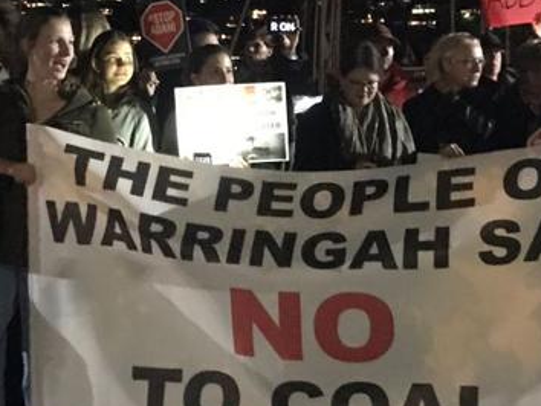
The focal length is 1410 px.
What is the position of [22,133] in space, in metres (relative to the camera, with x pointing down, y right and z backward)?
(-0.25, -0.88, -4.98)

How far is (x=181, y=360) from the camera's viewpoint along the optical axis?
470cm

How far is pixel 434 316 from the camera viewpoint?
451cm

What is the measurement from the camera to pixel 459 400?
4471mm

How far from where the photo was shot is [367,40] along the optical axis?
6.11 metres

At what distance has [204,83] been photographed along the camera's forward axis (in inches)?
287

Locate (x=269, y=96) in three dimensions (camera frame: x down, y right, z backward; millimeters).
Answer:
(-542, -4, -7173)

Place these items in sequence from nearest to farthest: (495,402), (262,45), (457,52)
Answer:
(495,402), (457,52), (262,45)

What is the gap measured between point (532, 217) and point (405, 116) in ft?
7.75

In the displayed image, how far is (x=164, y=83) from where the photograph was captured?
950cm

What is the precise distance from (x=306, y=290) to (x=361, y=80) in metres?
1.64

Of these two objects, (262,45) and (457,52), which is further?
(262,45)

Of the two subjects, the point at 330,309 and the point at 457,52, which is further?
the point at 457,52

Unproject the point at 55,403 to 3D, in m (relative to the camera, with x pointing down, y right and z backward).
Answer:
(0.70, -0.74, -4.85)

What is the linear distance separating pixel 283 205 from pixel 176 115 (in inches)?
98.3

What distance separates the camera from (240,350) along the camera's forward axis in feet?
15.3

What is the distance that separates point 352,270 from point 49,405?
1.17 m

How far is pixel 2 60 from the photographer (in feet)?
21.4

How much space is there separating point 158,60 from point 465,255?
592 cm

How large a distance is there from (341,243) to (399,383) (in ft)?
1.60

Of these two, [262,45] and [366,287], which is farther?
[262,45]

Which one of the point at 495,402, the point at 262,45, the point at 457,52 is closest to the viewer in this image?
the point at 495,402

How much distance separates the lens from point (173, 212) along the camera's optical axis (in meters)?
4.72
